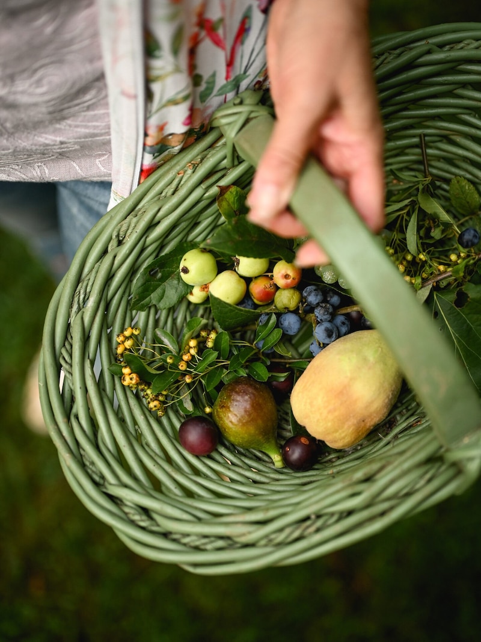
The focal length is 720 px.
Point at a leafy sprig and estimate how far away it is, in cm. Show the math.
Pixel: (198, 362)
Edges: (111, 372), (305, 360)
Apparent size = √((305 - 111)² + (372 - 360)²) = 194 px
Real size ≈ 14.2 cm
Depth = focal length × real size / apparent size = 720 × 14.2 / 194 = 52.7 cm
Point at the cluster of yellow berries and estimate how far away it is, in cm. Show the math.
Pixel: (171, 360)
Edges: (122, 376), (213, 346)
Apparent size = √((213 - 122)² + (376 - 346)²) = 96 px
Real size ≈ 6.8 cm
Depth = focal length × real size / apparent size = 720 × 6.8 / 96 = 51.0 cm
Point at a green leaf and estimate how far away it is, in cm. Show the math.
Pixel: (248, 240)
Edges: (207, 239), (293, 251)
Apparent size = √((293 - 207)² + (251 - 239)²) = 87 px
Real size ≈ 6.0 cm
Depth = focal length × real size / apparent size = 720 × 6.0 / 87 = 49.7 cm
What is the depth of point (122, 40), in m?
0.408
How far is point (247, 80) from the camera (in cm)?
48.3
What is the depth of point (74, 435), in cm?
48.0
